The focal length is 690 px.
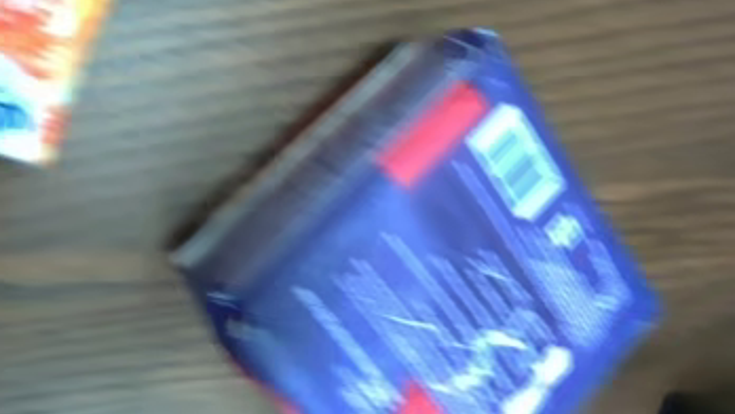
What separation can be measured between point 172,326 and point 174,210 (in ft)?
0.134

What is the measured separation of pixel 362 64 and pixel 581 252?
98 mm

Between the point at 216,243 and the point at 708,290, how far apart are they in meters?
0.257

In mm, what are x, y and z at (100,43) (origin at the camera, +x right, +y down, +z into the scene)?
(-84, -51, 205)

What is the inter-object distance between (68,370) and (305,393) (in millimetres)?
84

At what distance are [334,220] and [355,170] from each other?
0.016 metres

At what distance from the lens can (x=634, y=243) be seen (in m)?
0.326

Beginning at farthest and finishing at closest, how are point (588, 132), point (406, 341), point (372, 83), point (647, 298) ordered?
point (588, 132), point (647, 298), point (372, 83), point (406, 341)

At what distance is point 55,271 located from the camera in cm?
21.0

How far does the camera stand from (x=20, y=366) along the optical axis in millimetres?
210

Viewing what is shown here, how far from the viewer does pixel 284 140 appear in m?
0.240

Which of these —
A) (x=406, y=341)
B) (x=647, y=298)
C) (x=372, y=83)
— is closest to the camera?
(x=406, y=341)

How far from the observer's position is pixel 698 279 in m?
0.351

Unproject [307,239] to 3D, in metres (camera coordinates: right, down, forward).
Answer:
(-0.017, 0.009, 0.193)

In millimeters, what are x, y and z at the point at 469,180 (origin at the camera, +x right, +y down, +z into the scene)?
(29, -8, 209)

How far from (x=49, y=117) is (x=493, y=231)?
0.437 ft

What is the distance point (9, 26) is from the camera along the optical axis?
0.165 m

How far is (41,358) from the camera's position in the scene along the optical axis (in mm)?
212

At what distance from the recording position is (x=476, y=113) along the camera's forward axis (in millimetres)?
206

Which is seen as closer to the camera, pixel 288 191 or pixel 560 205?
pixel 288 191

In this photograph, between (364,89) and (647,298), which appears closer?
(364,89)

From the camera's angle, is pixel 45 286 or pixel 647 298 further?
pixel 647 298

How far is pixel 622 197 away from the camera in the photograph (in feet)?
1.044
